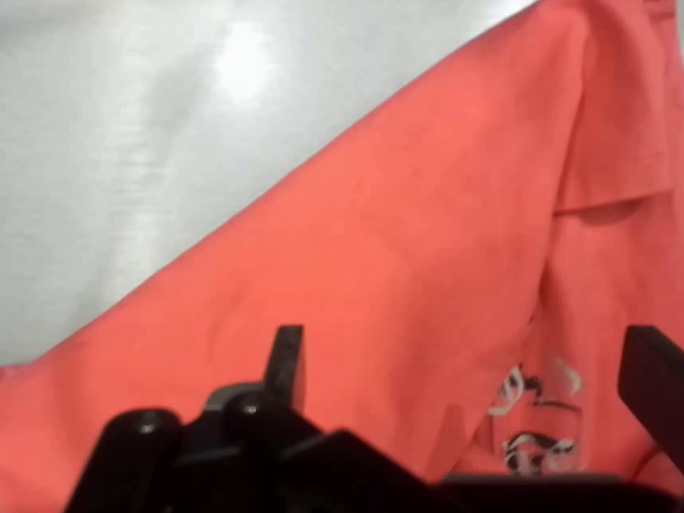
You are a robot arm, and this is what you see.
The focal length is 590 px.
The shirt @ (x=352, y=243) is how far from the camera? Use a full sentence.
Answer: In this image, the depth of the shirt @ (x=352, y=243) is roughly 28.2 cm.
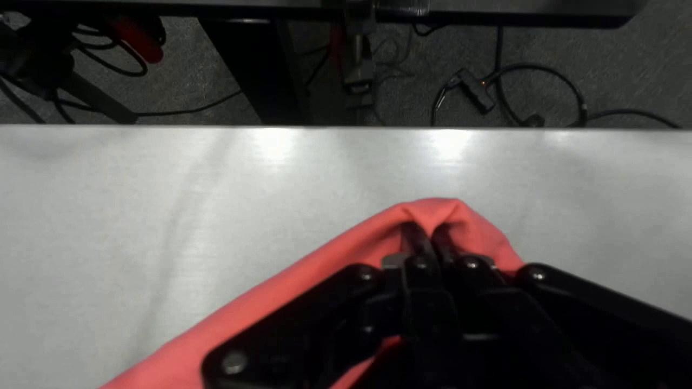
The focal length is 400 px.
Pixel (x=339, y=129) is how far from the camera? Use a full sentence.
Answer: In this image, the depth of pixel (x=339, y=129) is roughly 30.4 cm.
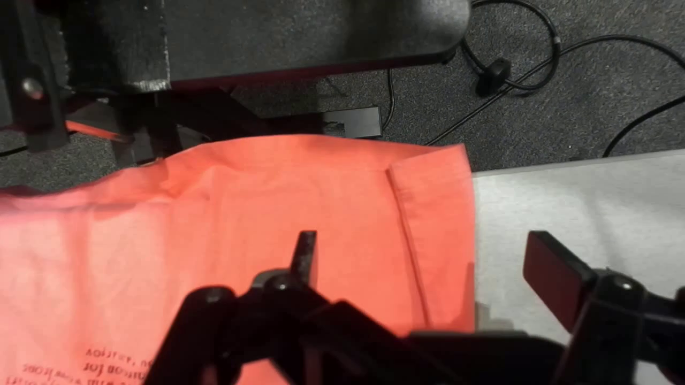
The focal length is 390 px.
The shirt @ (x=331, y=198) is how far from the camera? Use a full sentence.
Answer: In this image, the depth of the shirt @ (x=331, y=198) is roughly 24.1 cm.
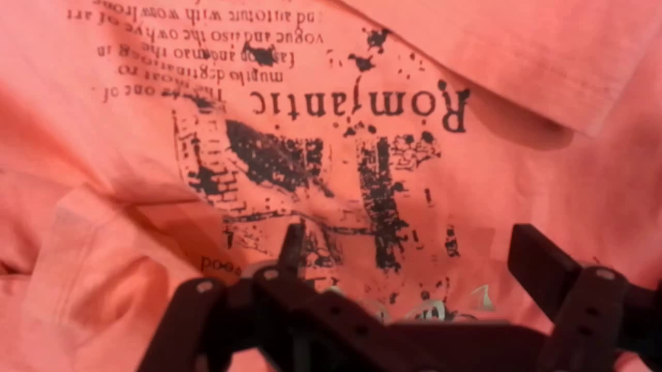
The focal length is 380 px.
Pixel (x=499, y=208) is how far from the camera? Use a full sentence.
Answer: In this image, the depth of pixel (x=499, y=208) is roughly 17.7 cm.
